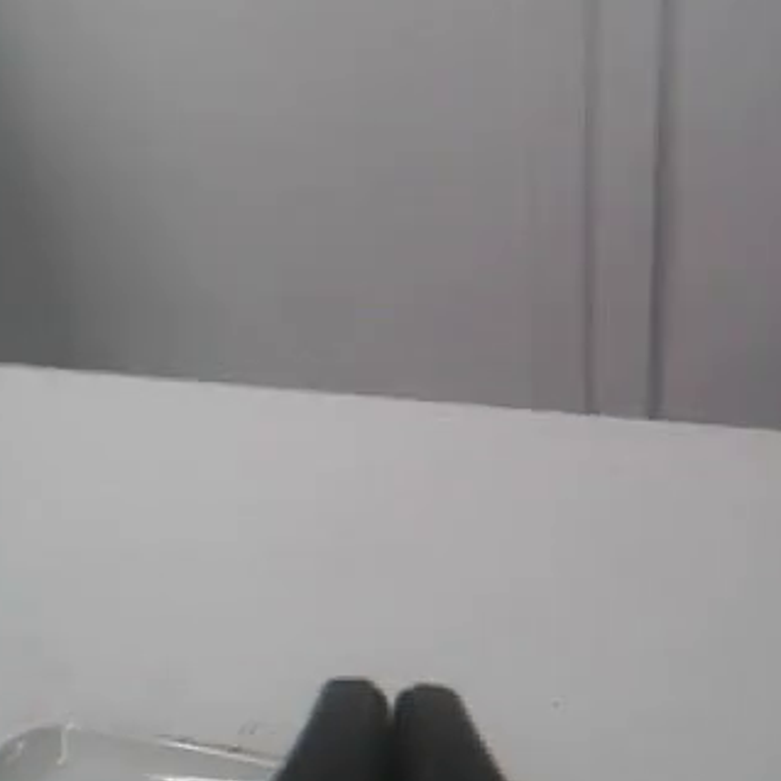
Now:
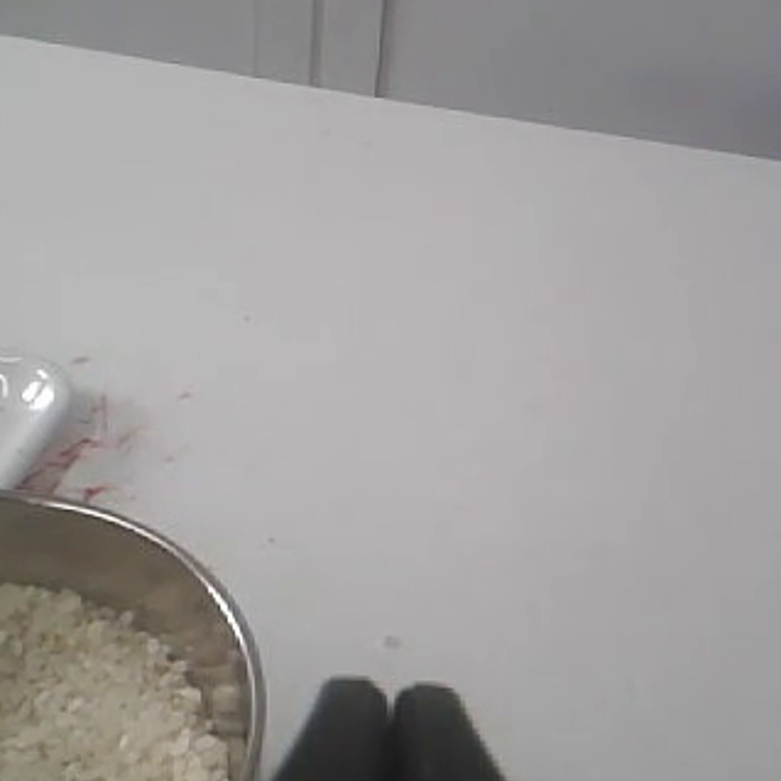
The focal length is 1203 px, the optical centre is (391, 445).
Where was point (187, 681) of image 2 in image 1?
out of view
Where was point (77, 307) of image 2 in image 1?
hidden
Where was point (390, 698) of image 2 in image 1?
on the gripper
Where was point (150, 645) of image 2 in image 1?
out of view
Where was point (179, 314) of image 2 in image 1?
[499, 710]
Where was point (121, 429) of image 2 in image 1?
out of view
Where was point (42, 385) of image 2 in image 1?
out of view
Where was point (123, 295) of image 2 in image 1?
hidden
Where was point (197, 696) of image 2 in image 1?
out of view
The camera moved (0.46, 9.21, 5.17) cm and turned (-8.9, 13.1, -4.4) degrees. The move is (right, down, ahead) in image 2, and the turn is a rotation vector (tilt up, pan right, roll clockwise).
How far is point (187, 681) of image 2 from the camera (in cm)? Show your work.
Same point in image 1: out of view, so can't triangulate
Depth by eye ≈ 28.5 cm
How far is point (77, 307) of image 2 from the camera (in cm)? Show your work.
Same point in image 1: hidden, so can't triangulate
Depth by eye ≈ 53.1 cm
